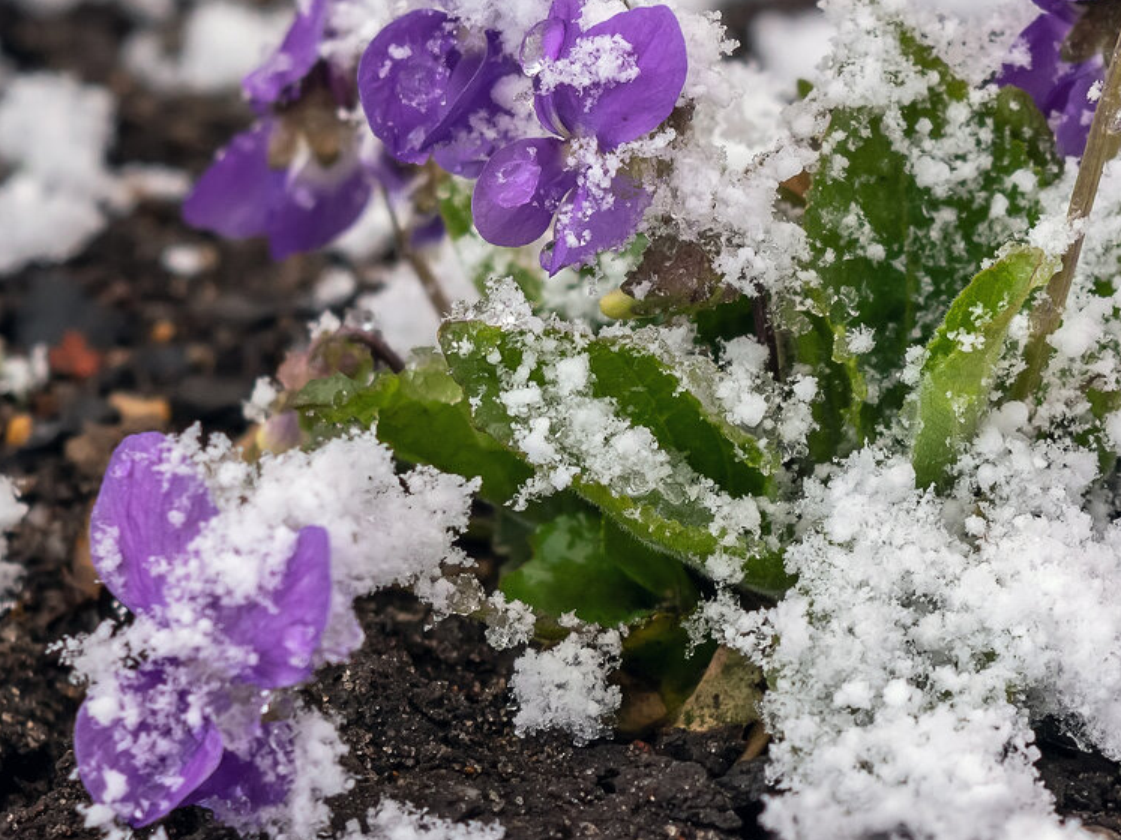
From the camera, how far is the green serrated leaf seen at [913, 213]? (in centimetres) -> about 16.2 centimetres
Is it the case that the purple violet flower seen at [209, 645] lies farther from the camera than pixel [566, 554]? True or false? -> false
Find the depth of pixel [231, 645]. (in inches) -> about 5.4 inches
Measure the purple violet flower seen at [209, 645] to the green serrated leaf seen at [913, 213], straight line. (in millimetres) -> about 51 millimetres
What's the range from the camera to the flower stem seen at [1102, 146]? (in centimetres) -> about 14.7 centimetres
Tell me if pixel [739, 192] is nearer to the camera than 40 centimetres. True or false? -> true
